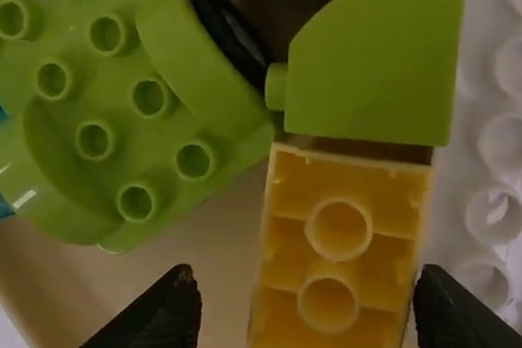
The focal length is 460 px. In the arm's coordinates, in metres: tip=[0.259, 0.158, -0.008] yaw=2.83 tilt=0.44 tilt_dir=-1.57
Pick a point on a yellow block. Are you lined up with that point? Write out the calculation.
Yellow block: at (340, 267)
Going straight down, the gripper lands at: (305, 290)
Offset right in the image ~ 0.008 m
Offset up in the image ~ 0.010 m
Image right, in the arm's axes = (cos(yaw), sin(yaw)) = (cos(2.83), sin(2.83)) = (-0.952, 0.307)
Image up, in the arm's axes = (-sin(yaw), cos(yaw)) = (-0.307, -0.952)
Move = offset right * image right + offset up * image up = 0.008 * (-0.952, 0.307) + 0.010 * (-0.307, -0.952) = (-0.011, -0.007) m
Goal = tip + move = (0.259, 0.158) + (-0.011, -0.007) = (0.248, 0.151) m
Length of the move = sqrt((-0.011)**2 + (-0.007)**2) = 0.013 m
Lined up (within 0.02 m)? 0.013 < 0.02, so yes
